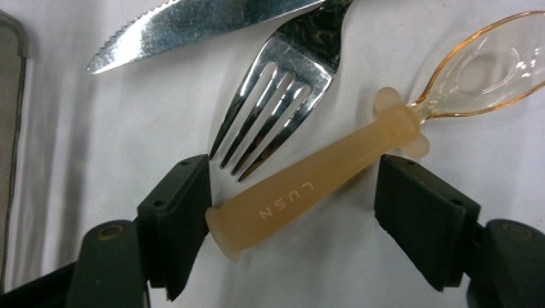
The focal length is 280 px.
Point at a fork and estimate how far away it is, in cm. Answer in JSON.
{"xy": [301, 48], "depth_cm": 8.7}
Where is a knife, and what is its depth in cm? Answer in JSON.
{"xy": [187, 22], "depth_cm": 8.9}
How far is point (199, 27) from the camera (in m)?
0.09
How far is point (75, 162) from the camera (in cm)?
10.5
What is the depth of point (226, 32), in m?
0.09
